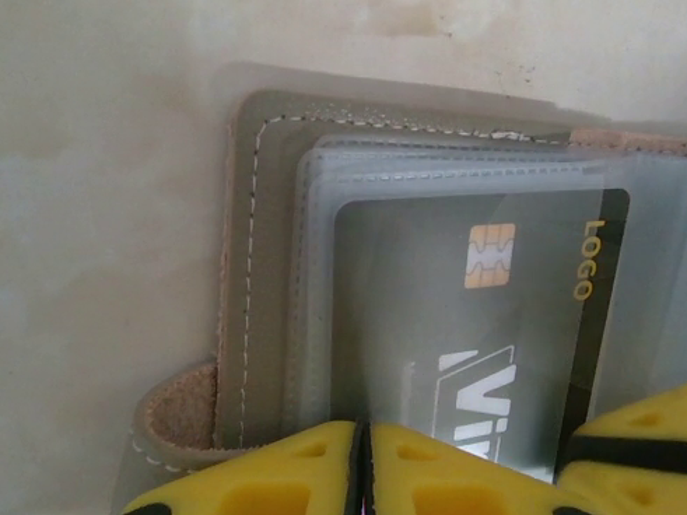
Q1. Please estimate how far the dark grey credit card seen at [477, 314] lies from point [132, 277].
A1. approximately 5.6 cm

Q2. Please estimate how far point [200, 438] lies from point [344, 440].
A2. approximately 2.3 cm

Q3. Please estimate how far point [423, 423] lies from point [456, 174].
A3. approximately 4.4 cm

